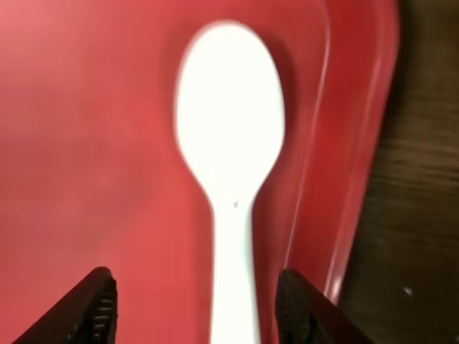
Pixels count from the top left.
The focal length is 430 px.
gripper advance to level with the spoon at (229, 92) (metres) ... 0.050
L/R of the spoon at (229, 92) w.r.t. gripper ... right
